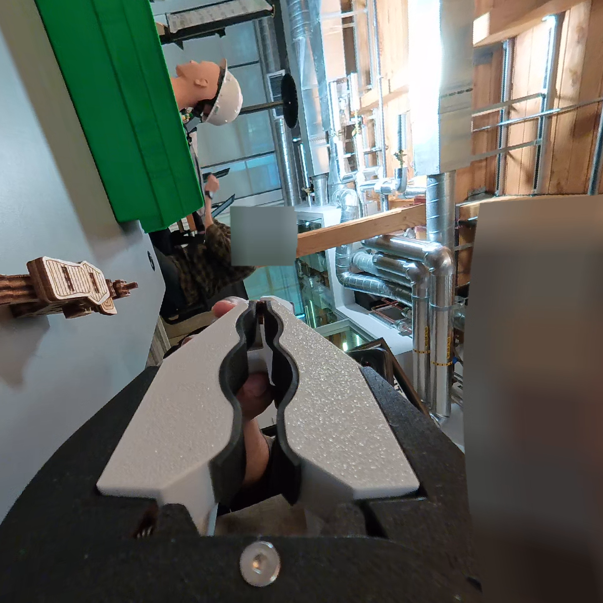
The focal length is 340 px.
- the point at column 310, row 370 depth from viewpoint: 94 mm.
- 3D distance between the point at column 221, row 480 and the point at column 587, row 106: 3386 mm.
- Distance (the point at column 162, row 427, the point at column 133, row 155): 380 mm.
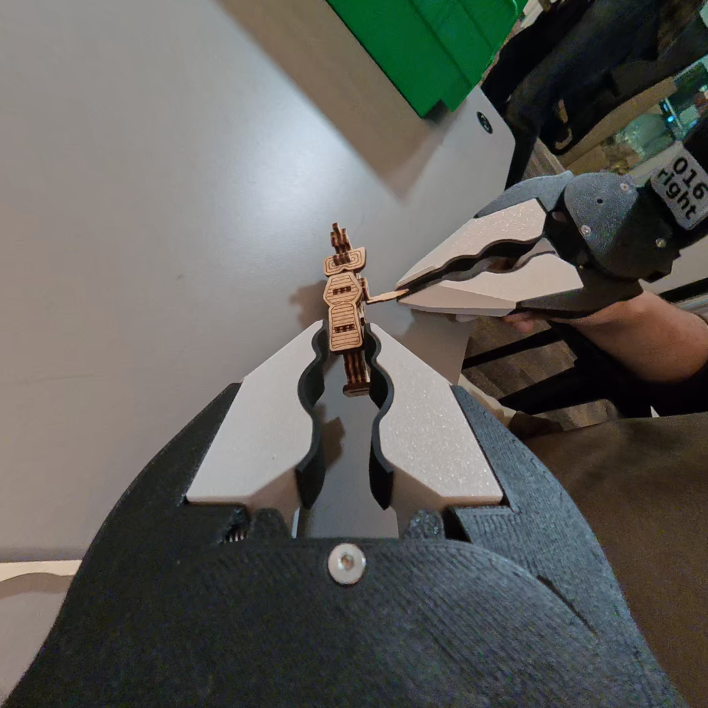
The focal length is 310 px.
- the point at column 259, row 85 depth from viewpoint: 203 mm.
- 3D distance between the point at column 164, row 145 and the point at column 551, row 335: 788 mm.
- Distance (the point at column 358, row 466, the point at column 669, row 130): 5623 mm.
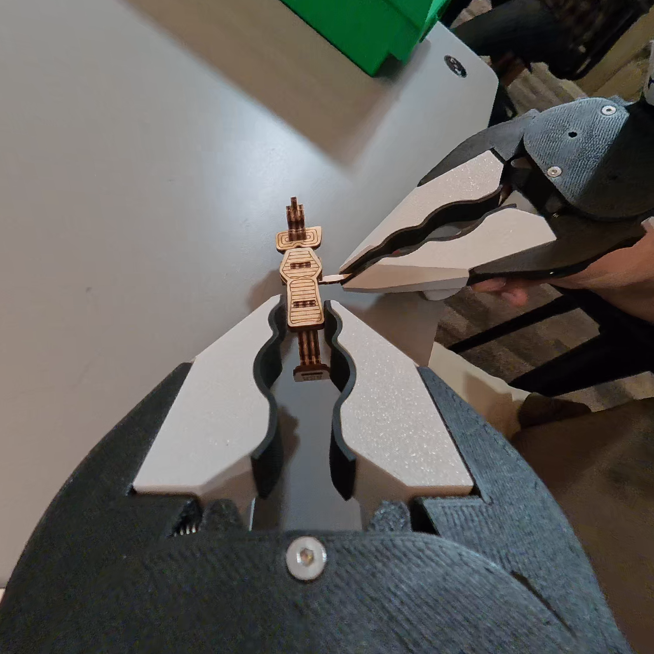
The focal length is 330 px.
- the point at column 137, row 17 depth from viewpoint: 214 mm.
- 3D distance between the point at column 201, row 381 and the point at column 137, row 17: 267 mm.
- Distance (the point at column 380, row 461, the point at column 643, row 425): 272 mm.
